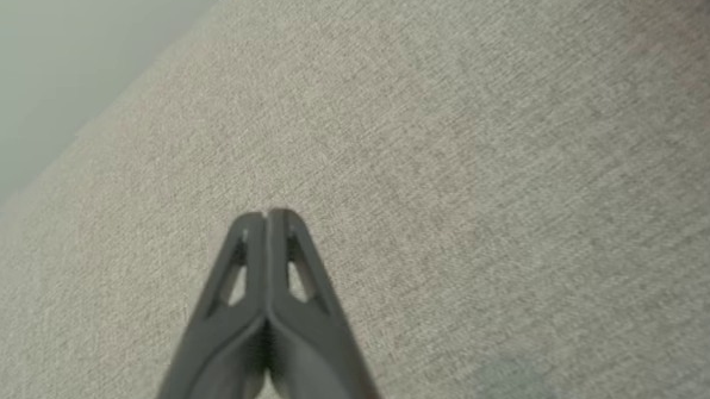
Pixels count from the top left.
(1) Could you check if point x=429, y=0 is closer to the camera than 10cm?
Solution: no
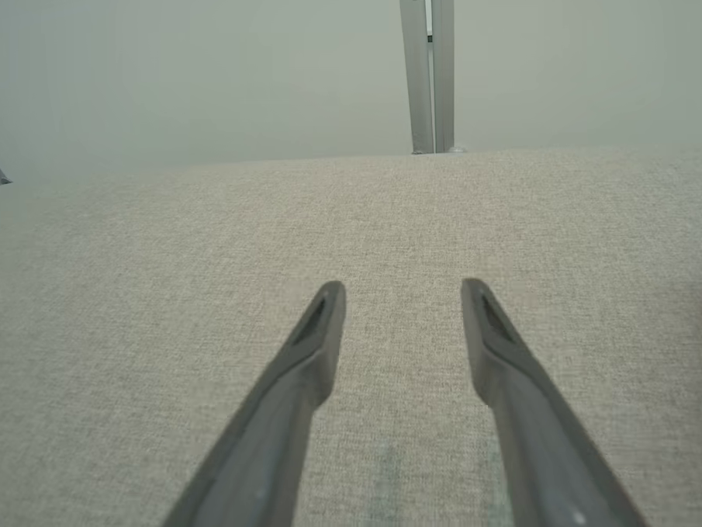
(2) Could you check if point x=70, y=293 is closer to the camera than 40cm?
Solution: yes
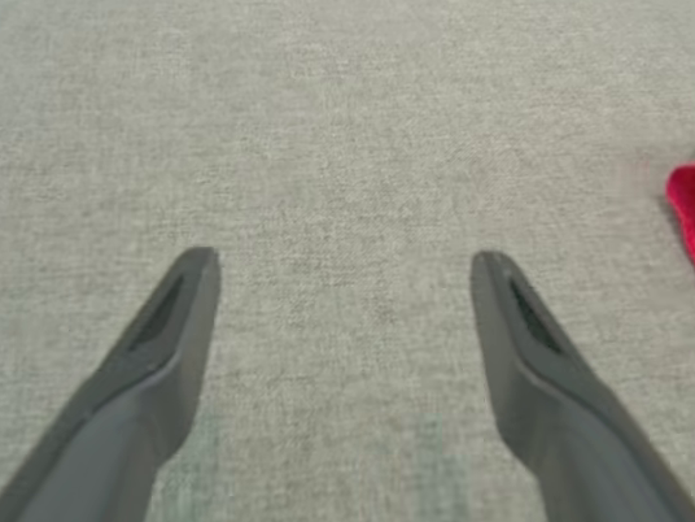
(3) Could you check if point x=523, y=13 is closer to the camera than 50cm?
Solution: yes
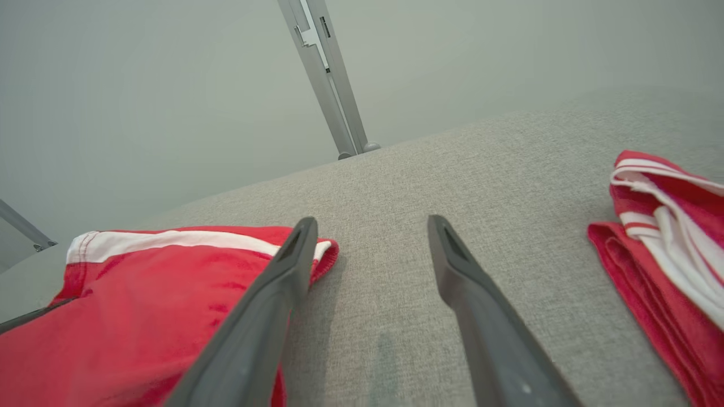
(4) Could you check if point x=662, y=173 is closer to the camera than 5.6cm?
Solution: no
